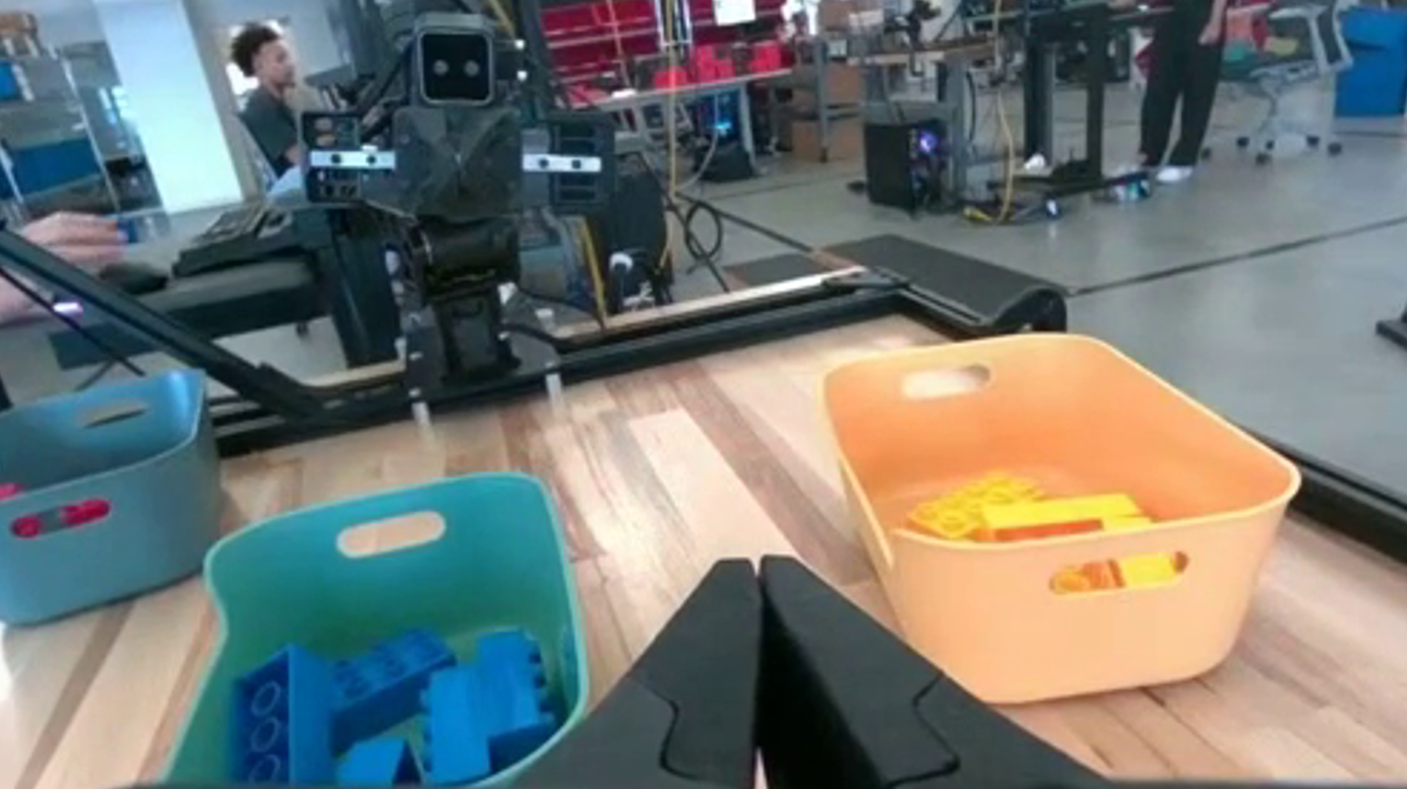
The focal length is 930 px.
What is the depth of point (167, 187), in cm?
421.6
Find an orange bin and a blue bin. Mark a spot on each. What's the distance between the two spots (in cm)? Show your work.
Orange bin: at (1033, 407), depth ≈ 48.8 cm
Blue bin: at (1376, 27), depth ≈ 479.4 cm
Difference across the image ≈ 413.6 cm
Depth difference = 479.4 - 48.8 = 430.6 cm
Distance = √(difference across the image² + depth difference²) = √(413.6² + 430.6²) = 597.1 cm
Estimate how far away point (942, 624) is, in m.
0.338
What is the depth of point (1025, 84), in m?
4.647
